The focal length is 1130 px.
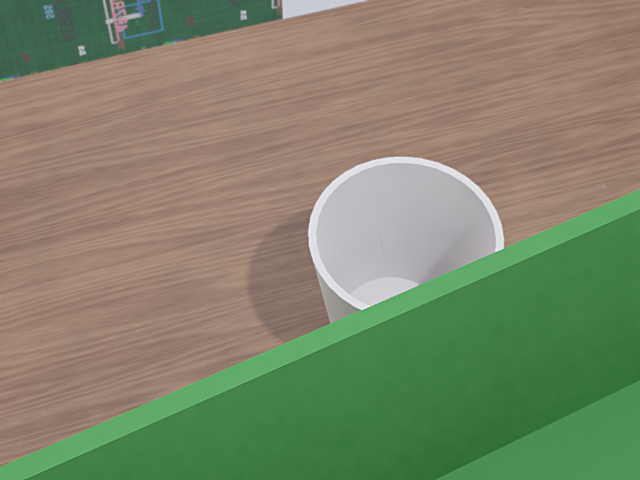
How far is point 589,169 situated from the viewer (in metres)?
0.56

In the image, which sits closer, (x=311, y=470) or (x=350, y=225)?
(x=311, y=470)

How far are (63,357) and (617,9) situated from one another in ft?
1.15

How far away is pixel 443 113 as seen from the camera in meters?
0.58

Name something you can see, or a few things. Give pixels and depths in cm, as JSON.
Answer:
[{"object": "cup", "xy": [396, 230], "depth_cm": 49.7}]

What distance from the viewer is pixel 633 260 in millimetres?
374

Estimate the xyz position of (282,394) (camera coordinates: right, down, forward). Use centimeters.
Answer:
(-1.1, 4.5, 32.7)

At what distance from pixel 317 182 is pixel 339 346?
0.24 metres

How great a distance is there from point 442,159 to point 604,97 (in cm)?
9.6

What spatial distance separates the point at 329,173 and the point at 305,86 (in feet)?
0.19

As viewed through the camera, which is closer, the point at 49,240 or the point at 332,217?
the point at 332,217

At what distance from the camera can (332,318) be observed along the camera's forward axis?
470 millimetres

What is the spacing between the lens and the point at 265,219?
21.33 inches

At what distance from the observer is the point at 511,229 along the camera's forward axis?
21.30 inches

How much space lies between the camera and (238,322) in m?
0.51

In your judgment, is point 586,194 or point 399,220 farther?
point 586,194

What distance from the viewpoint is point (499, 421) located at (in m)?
0.45

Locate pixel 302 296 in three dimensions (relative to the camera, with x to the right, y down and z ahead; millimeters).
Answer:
(-8, 26, 519)
